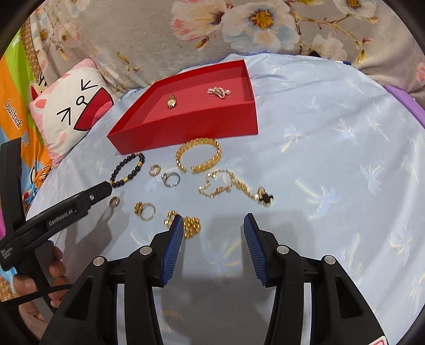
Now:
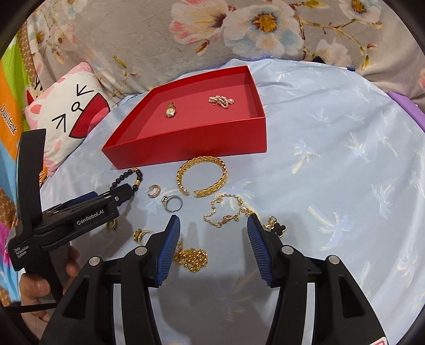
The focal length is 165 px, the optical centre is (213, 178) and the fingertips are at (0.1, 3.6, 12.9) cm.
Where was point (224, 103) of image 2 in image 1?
[221, 94]
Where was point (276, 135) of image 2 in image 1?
[267, 120]
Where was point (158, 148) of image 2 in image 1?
[159, 133]
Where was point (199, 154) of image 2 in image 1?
[196, 136]
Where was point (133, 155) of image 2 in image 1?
[136, 141]
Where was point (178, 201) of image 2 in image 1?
[176, 177]
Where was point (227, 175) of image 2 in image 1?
[221, 153]
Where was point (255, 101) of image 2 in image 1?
[250, 90]
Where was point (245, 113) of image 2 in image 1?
[240, 101]
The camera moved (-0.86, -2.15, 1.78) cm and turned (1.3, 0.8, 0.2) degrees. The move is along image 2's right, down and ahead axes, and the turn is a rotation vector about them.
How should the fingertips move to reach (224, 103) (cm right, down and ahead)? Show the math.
In image 1: (221, 94)
Lens distortion: small
Without the rotation = (221, 94) rotated by (-1.3, -0.8, -0.2) degrees = (218, 99)
Shift in x = 218 - 224 = -6 px, too small to triangulate
Estimated depth ~ 28.0 cm
Right of the camera ~ 2.0 cm
Down from the camera ~ -13.7 cm
Offset = (right, down, depth) - fingertips = (2.0, -13.7, 28.0) - (0.1, 3.6, 12.9) = (1.9, -17.3, 15.1) cm
If I closed now, would that point be between the fingertips? no
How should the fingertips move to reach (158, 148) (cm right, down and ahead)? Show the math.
In image 1: (159, 133)
Lens distortion: too large to triangulate
Estimated depth ~ 20.1 cm
Right of the camera ~ -7.1 cm
Down from the camera ~ -3.9 cm
Offset = (right, down, depth) - fingertips = (-7.1, -3.9, 20.1) - (0.1, 3.6, 12.9) = (-7.2, -7.5, 7.2) cm
If I closed now, would that point be between the fingertips? no
